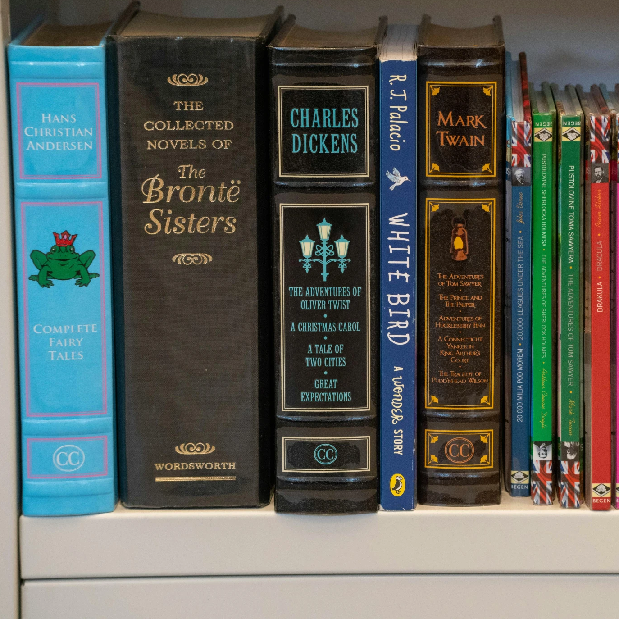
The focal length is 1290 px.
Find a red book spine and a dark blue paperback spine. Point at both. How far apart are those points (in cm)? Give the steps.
Red book spine: pixel (601, 316), depth ≈ 64.8 cm
Dark blue paperback spine: pixel (397, 267), depth ≈ 63.7 cm
Offset across the image ≈ 10.4 cm
Depth offset = 64.8 − 63.7 = 1.1 cm
Straight-line distance = √(offset across the image² + depth offset²) = √(10.4² + 1.1²) = 10.5 cm
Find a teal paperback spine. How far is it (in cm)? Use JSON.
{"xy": [63, 272], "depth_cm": 62.7}
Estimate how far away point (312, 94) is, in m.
0.624
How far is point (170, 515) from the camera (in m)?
0.647
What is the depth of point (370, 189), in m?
0.631
